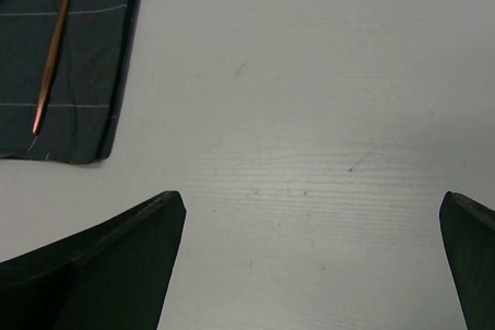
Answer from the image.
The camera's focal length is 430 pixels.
left or right from the fingertips to the knife at (59, 31) = Left.
approach-axis distance from the gripper tips to the knife at (59, 31) = 0.241 m.
